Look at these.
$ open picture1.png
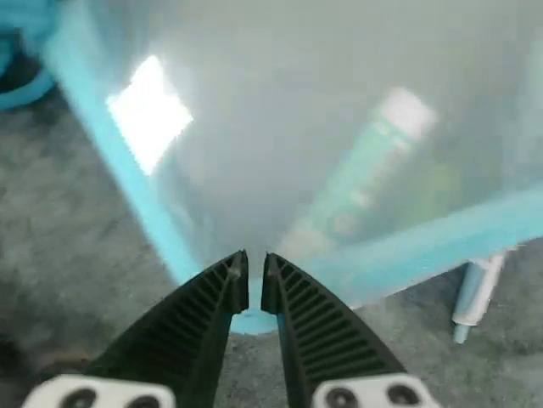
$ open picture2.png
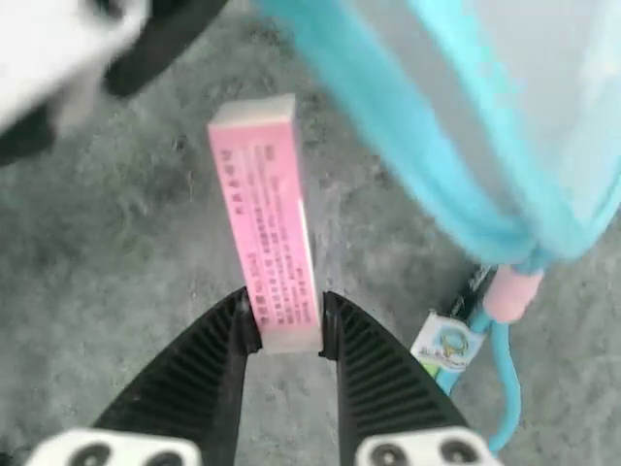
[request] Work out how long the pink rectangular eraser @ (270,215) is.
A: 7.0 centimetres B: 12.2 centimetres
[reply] A
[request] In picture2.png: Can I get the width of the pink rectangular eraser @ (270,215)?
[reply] 1.9 centimetres
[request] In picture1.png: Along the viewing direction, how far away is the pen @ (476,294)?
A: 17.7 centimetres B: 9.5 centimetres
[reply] A
